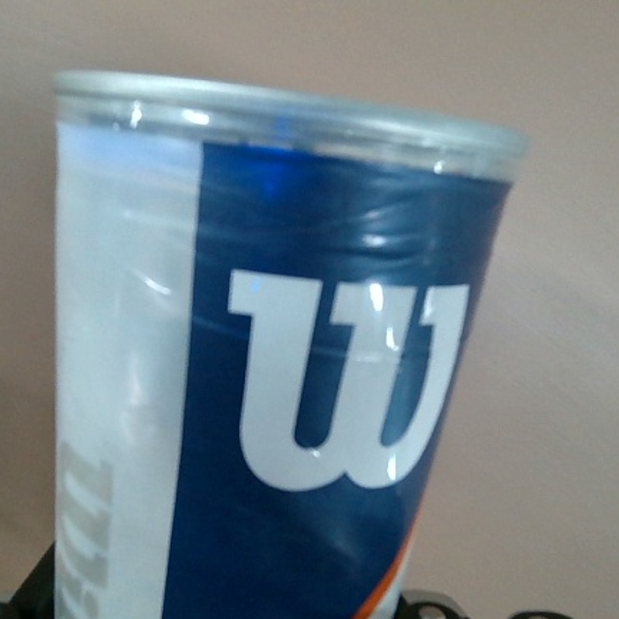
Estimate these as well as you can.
Centering the tool tip on the can located at (275, 251) calls for a sideways translation of 1.4 cm to the right.
Per the wrist feed, pointing the jaws at the can located at (275, 251) needs a move up.
